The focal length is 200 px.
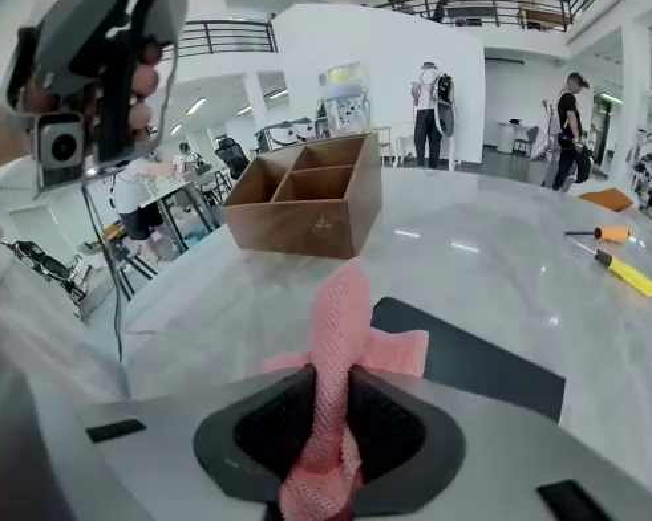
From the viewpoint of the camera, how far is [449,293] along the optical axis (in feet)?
0.536

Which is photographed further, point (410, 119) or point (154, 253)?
point (410, 119)

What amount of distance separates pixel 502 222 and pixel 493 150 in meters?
5.360

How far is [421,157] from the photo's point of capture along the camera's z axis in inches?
98.75

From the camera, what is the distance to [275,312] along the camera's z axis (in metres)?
0.192

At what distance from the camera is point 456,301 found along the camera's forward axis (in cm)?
15.5

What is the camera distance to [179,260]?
339 mm

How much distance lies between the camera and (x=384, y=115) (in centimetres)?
297.9

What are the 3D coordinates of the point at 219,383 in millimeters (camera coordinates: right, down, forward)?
(-88, 101, 138)

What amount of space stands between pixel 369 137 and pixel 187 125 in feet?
19.220

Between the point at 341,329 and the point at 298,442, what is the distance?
6.3 centimetres

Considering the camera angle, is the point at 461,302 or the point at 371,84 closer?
the point at 461,302

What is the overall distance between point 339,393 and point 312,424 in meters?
0.024

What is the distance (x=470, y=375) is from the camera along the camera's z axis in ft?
0.315

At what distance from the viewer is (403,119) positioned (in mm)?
2896

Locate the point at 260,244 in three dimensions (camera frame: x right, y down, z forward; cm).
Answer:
(-9.4, -2.3, 28.2)

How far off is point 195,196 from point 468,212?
7.743 ft

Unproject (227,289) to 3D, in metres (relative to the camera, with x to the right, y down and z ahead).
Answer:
(-0.123, 0.036, 0.236)

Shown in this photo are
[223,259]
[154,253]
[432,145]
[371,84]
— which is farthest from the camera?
[371,84]

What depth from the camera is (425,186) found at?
14.60 inches

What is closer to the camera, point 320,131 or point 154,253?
point 154,253

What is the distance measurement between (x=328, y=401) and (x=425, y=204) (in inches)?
12.53

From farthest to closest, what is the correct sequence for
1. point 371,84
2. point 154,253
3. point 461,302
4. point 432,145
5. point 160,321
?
point 371,84 > point 432,145 > point 154,253 > point 160,321 > point 461,302
